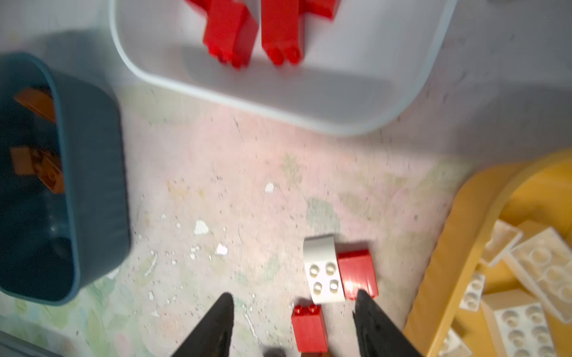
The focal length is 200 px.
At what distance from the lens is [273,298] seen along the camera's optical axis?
23.1 centimetres

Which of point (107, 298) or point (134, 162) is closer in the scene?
point (134, 162)

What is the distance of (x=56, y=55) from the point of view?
263 mm

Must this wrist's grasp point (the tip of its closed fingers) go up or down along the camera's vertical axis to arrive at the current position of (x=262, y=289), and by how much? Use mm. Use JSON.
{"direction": "down", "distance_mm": 62}

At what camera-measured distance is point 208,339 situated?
6.7cm

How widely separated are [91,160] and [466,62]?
0.37 meters

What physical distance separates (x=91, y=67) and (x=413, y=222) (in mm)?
409

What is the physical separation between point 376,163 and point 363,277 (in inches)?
3.99

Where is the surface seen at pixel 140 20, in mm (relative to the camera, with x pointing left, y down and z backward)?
(131, -135, -176)

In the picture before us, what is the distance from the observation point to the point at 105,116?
9.00 inches

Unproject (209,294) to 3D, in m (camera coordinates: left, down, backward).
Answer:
(0.101, 0.127, -0.250)

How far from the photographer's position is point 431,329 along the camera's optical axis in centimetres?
14.4

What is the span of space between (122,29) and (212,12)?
7.4 cm

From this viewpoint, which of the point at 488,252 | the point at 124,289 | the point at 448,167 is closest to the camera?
the point at 488,252

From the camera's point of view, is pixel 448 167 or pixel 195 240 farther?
pixel 195 240

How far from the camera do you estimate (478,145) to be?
17.2 centimetres

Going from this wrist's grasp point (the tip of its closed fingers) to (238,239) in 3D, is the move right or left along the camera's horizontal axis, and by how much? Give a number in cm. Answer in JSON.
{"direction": "left", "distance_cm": 5.9}

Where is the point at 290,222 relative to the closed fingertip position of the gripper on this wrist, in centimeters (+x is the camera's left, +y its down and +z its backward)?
(-0.1, -1.4, -12.3)

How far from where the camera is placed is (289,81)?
7.80 inches

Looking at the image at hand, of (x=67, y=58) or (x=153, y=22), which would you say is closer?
(x=153, y=22)

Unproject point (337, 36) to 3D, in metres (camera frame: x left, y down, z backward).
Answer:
(-0.043, -0.129, -0.185)

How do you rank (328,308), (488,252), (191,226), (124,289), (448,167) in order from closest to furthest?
1. (488,252)
2. (448,167)
3. (328,308)
4. (191,226)
5. (124,289)

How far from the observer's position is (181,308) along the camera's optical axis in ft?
0.86

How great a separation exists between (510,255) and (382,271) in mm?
96

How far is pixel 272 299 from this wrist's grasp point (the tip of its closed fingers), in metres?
0.16

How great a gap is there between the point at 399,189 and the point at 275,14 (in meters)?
0.18

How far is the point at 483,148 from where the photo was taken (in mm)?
172
